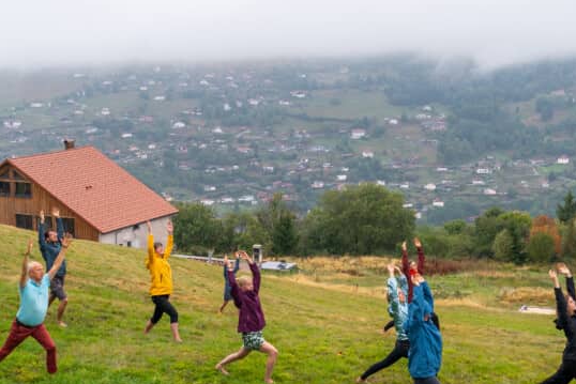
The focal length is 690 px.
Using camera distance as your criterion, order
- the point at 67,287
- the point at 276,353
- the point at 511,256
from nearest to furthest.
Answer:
the point at 276,353 → the point at 67,287 → the point at 511,256

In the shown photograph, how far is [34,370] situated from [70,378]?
0.90m

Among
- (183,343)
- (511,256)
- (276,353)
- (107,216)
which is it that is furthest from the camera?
(511,256)

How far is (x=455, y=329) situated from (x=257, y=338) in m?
13.8

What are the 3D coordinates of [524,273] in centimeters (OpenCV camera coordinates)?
(2214, 763, 6377)

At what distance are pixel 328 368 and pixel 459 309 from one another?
24230 mm

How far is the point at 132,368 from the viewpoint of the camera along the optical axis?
1447 centimetres

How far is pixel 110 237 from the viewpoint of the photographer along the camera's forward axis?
180ft

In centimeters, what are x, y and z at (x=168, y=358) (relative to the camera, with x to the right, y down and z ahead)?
(-256, 359, 1513)

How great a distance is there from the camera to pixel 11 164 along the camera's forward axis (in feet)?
190

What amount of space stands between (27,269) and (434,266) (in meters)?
61.5

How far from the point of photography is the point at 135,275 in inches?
1142

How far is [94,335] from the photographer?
55.3 ft

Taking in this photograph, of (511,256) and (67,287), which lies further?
(511,256)

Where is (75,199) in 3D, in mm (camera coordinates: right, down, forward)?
(-17138, 586, 56880)

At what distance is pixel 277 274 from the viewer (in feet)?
168

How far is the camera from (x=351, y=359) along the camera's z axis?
15526mm

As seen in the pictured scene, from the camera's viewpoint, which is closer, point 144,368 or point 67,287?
point 144,368

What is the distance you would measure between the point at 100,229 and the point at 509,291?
1222 inches

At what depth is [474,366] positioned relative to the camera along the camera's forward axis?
50.8ft

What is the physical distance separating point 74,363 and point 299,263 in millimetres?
47962

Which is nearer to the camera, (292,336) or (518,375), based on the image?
(518,375)

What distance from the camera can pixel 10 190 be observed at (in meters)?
58.6
